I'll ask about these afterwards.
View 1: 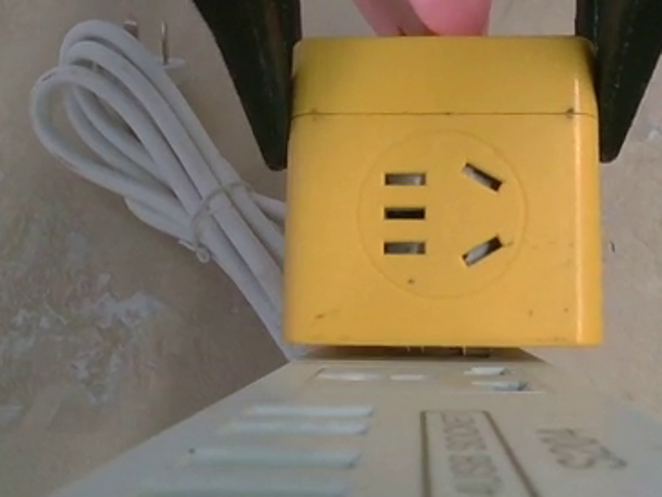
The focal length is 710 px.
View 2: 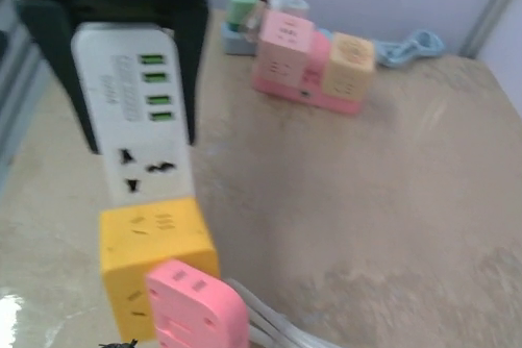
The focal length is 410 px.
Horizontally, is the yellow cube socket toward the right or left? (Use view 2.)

Left

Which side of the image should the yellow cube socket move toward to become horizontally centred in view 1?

Left

